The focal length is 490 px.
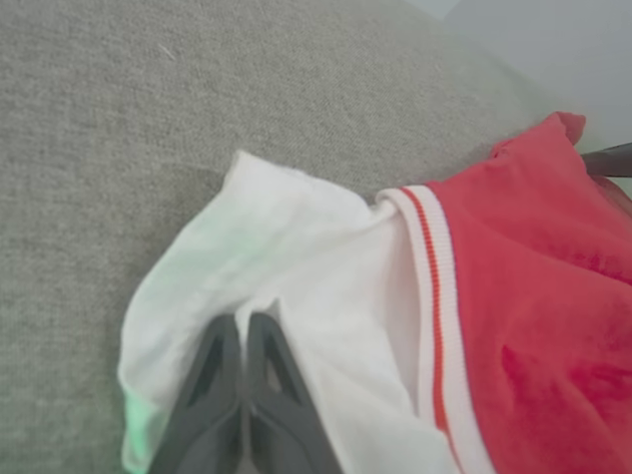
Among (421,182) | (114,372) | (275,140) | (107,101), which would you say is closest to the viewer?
(114,372)

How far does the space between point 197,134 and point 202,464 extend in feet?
0.265

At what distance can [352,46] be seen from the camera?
0.199 m

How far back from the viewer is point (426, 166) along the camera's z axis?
0.621ft

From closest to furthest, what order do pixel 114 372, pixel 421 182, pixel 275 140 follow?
pixel 114 372
pixel 275 140
pixel 421 182

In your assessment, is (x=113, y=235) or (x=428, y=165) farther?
(x=428, y=165)

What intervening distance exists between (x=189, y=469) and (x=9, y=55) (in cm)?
9.2

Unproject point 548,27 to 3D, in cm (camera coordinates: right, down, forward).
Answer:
(31.9, -28.9, 74.6)

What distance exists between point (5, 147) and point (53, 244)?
0.85 inches

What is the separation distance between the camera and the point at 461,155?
218mm

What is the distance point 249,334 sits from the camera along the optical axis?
0.092 metres

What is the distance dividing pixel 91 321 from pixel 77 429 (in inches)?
0.74

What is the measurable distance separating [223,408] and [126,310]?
0.028 m

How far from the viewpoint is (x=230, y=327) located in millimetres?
93

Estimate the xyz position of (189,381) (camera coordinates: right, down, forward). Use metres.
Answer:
(-0.021, 0.024, 0.080)

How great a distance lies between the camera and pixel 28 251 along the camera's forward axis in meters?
0.081

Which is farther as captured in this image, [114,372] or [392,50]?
[392,50]

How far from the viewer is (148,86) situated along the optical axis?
119 millimetres

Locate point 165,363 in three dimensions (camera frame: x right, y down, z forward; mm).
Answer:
(-27, 23, 86)

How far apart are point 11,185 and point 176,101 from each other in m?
0.049

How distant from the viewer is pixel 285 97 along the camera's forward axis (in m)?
0.152

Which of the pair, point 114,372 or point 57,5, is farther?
point 57,5

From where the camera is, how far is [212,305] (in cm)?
9.8
